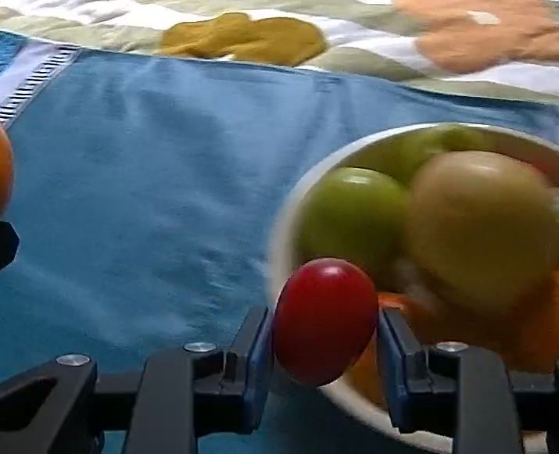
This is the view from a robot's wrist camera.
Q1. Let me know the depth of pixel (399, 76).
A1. Approx. 77.2 centimeters.

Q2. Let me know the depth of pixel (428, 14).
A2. Approx. 84.1 centimeters.

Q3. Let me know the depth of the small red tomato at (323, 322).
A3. Approx. 13.6 centimeters.

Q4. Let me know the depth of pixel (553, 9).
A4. Approx. 84.3 centimeters.

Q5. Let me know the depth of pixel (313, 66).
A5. Approx. 77.1 centimeters.

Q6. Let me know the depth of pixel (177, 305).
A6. Approx. 30.5 centimeters.

